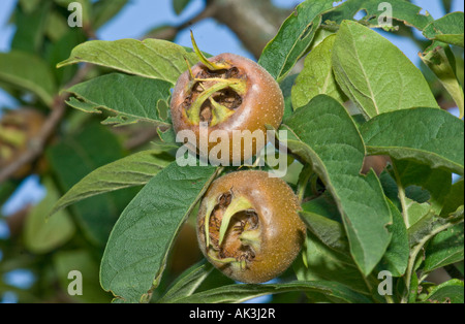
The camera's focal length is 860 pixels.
What would you say the width of the medlar fruit located at <226, 103> is? Tell me briefly.

roughly 3.9 cm

What would you say the width of the fruit calyx located at <213, 91> is? Tell me briefly.

roughly 2.3 cm

What would you say the width of the stem located at <415, 255> is? Tell me briefly.

roughly 0.3 cm

